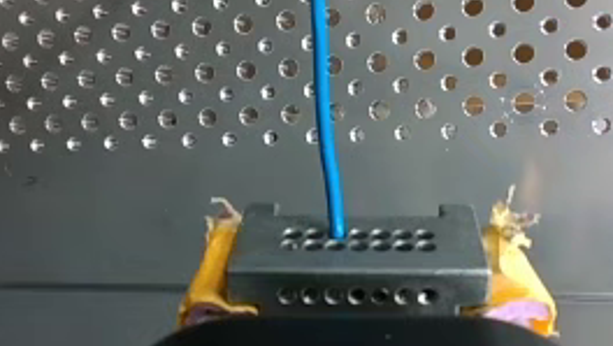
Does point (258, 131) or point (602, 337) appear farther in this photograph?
point (258, 131)

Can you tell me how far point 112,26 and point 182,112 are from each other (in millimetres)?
51

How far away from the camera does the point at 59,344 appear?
1.165ft

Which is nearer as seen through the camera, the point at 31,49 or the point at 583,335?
the point at 583,335

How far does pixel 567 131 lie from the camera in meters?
0.275

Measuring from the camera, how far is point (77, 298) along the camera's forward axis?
1.147ft

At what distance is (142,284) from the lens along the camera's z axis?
0.338 m

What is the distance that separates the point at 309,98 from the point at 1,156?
16.0 centimetres

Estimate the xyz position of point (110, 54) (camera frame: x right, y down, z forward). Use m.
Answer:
(-0.090, -0.054, 0.334)

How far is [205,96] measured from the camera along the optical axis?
32.1cm

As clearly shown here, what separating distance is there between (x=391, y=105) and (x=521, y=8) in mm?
65

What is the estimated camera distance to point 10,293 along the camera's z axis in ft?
1.185

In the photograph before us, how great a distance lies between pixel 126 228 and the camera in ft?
1.112

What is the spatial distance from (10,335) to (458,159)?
24.2 cm

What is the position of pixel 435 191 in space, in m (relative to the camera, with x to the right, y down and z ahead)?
(0.055, 0.008, 0.293)

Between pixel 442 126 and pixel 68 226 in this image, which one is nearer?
pixel 442 126

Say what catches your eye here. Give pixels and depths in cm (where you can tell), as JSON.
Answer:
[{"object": "grey connector", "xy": [354, 263]}, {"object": "blue cable", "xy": [321, 66]}, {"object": "perforated table", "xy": [583, 22], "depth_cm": 27.1}]

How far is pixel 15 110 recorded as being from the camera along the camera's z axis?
0.352 meters
